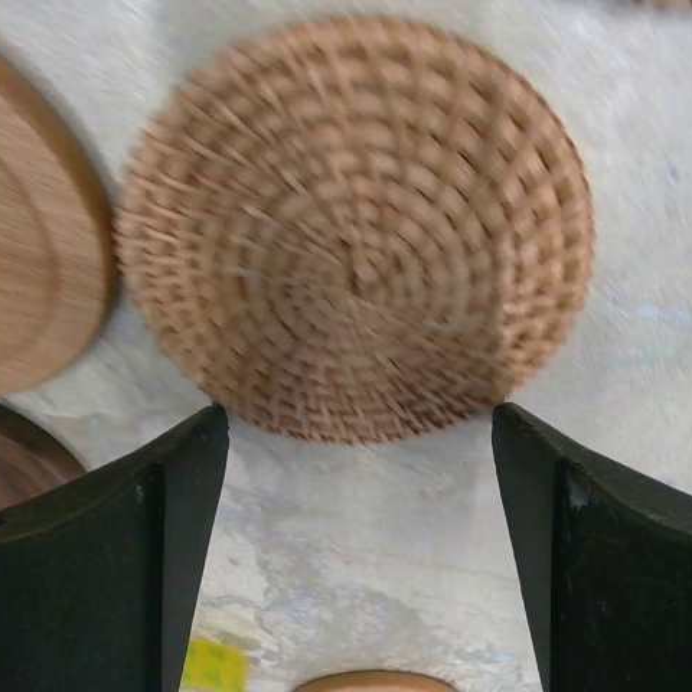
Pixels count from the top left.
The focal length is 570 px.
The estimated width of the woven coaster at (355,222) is 9 cm.
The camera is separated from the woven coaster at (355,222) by 11 cm.
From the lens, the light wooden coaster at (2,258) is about 11 cm away.
